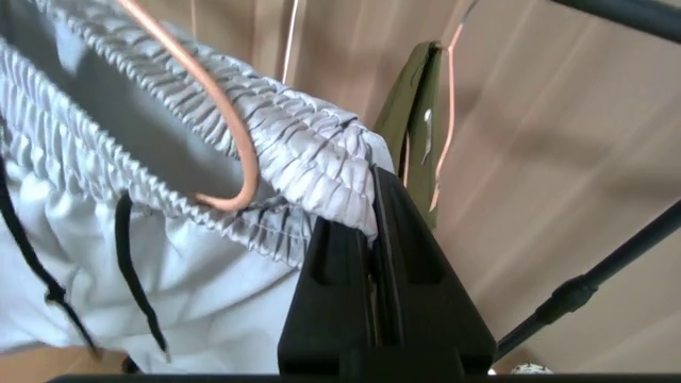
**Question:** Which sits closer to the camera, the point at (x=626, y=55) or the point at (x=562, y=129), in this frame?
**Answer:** The point at (x=626, y=55)

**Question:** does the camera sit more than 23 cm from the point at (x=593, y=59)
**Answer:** Yes

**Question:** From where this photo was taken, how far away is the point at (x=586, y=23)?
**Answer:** 49.2 cm

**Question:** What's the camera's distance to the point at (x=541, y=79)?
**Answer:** 55.9 cm

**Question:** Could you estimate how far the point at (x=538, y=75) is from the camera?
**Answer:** 55.7 cm

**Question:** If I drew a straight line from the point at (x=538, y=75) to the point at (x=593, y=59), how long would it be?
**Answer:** 7.3 cm

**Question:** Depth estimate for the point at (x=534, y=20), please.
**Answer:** 50.6 cm

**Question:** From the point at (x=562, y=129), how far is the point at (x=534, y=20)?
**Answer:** 20.4 cm

